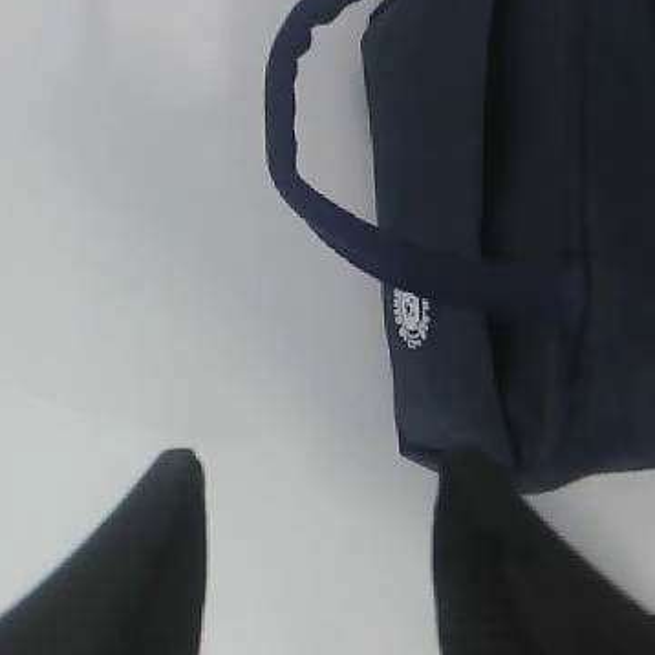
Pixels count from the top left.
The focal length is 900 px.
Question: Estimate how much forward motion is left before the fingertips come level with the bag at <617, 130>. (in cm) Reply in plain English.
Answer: Something like 17.1 cm.

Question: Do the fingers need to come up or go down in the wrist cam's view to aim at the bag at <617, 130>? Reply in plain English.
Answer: Up.

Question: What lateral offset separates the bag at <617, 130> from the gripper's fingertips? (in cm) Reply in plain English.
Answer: Just about 9.0 cm to the right.

